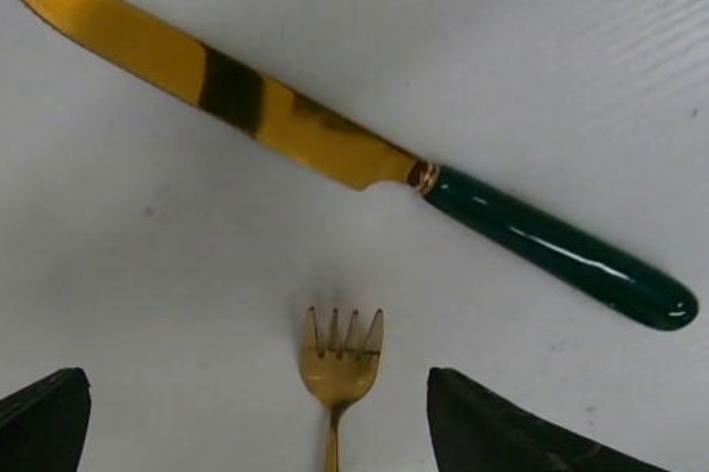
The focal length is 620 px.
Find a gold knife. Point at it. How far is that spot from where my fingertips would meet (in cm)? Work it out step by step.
Where the fingertips would meet: pixel (252, 382), depth ≈ 14.9 cm
Gold knife: pixel (134, 40), depth ≈ 14.1 cm
Forward = object depth - fingertip depth = 14.1 - 14.9 = -0.8 cm
Right of the fingertips ≈ -2.7 cm
Down from the fingertips ≈ -7.9 cm
Distance = sqrt(forward^2 + right^2 + down^2) = sqrt((-0.8)^2 + (-2.7)^2 + (-7.9)^2) = 8.4 cm
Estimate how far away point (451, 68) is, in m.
0.14
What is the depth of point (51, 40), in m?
0.14
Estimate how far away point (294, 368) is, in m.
0.20
